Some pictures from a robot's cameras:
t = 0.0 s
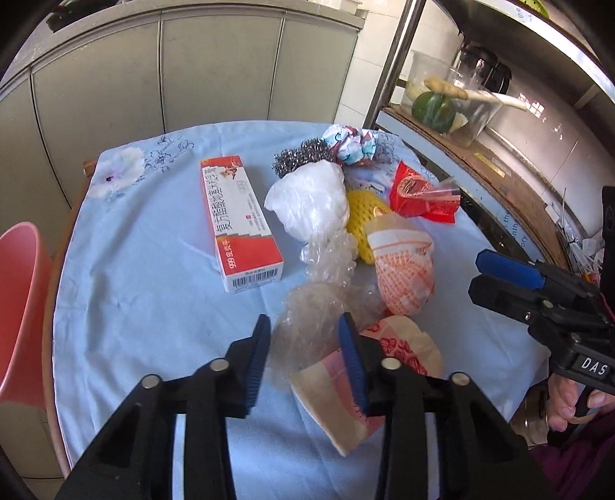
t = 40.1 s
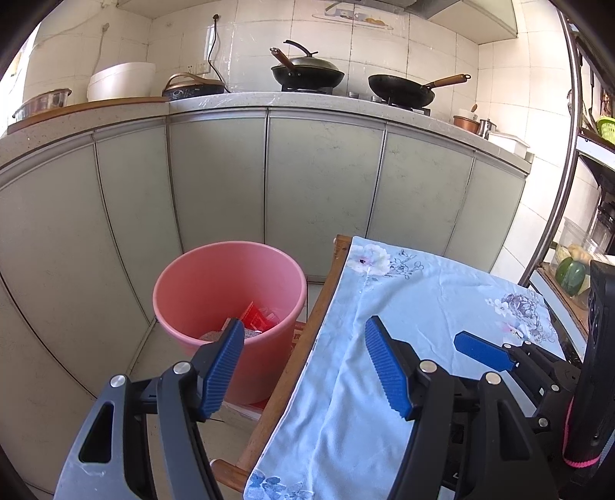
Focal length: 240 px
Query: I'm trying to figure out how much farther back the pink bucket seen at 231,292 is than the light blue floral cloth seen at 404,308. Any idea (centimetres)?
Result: 12.1
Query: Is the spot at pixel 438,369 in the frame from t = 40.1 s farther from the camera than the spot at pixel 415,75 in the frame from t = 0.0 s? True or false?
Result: false
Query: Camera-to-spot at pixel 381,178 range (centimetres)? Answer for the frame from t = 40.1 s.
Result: 77.5
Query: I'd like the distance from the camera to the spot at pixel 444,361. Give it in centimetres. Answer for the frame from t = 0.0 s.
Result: 15.5
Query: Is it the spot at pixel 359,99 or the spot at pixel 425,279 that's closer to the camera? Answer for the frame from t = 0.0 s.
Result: spot at pixel 425,279
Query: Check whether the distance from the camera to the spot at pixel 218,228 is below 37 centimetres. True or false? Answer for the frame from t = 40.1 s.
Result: false
